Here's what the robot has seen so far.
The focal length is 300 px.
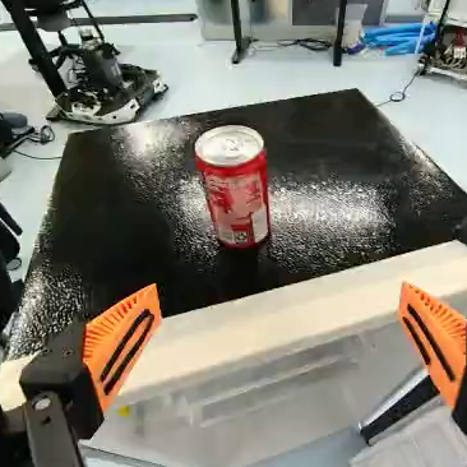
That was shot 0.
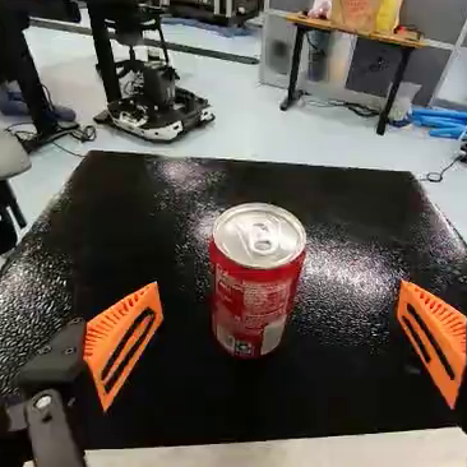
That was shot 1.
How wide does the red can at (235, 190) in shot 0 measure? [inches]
2.0 inches

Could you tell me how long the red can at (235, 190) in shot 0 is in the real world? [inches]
4.4 inches

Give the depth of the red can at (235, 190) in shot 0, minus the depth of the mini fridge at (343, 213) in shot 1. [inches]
-4.9 inches

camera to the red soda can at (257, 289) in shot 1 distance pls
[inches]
6.7 inches

